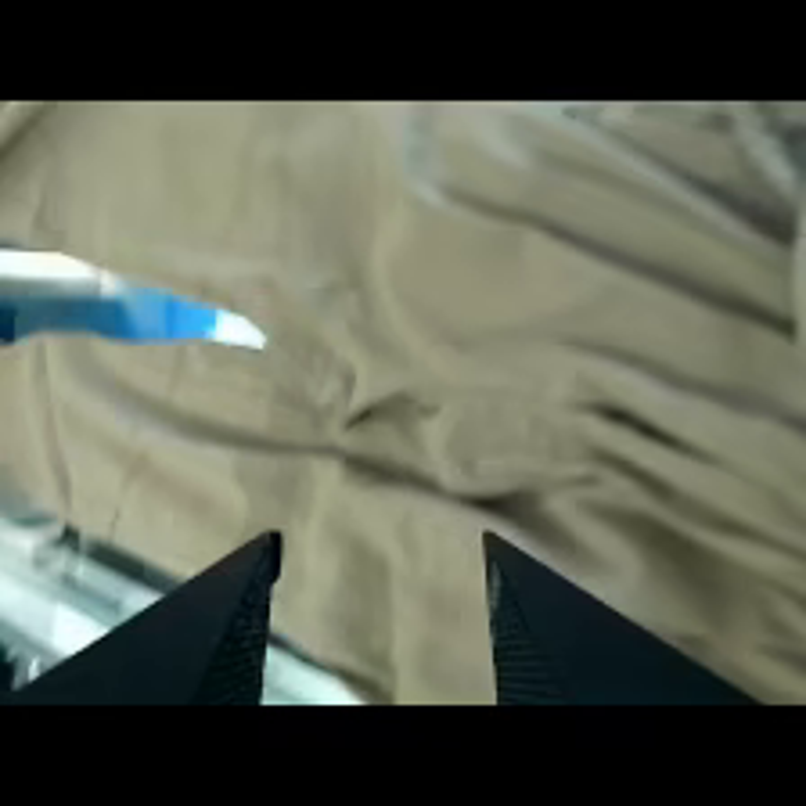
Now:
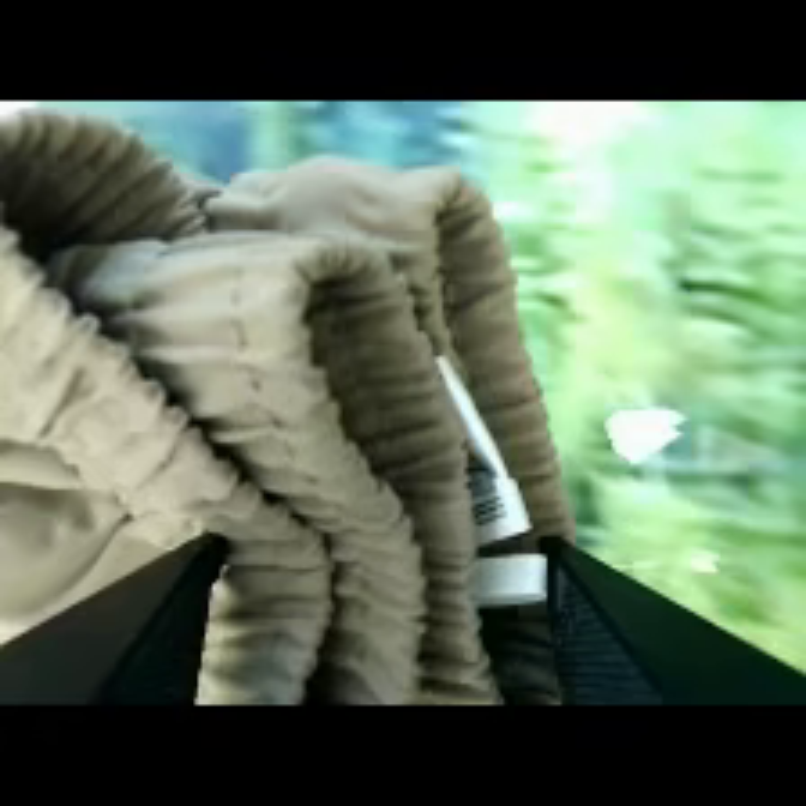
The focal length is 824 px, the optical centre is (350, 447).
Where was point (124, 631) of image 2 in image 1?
on the gripper
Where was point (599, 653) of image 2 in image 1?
on the gripper
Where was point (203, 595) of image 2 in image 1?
on the gripper
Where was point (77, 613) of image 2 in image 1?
on the gripper
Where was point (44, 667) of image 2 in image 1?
on the gripper
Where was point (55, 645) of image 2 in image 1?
on the gripper
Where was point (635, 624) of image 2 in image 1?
on the gripper
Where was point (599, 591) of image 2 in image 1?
on the gripper
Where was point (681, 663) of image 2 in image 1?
on the gripper
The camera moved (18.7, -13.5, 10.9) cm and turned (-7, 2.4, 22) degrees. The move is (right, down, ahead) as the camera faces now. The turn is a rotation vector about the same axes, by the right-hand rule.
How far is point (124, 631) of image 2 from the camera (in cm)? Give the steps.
In image 1: it moves with the camera, so can't triangulate
Depth ≈ 12.0 cm
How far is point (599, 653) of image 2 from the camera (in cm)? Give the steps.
In image 1: it moves with the camera, so can't triangulate
Depth ≈ 13.5 cm
